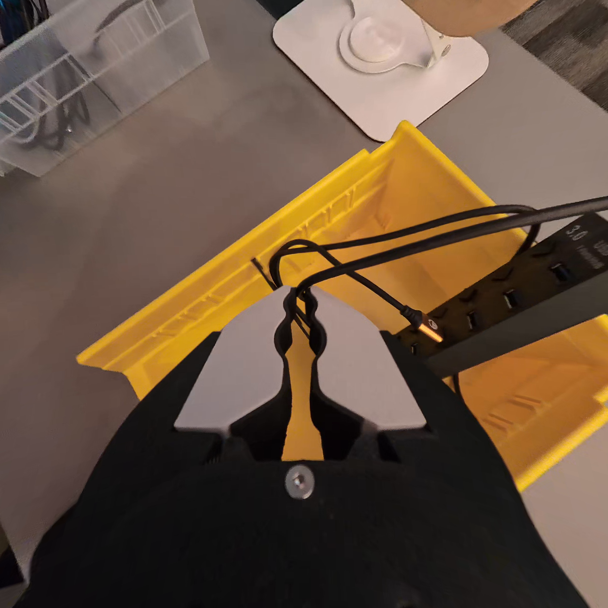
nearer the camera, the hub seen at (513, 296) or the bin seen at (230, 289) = hub
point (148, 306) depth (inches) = 6.8
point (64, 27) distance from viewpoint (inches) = 9.1
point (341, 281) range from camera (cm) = 26.5
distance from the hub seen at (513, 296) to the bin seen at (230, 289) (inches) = 7.5
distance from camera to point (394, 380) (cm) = 7.6
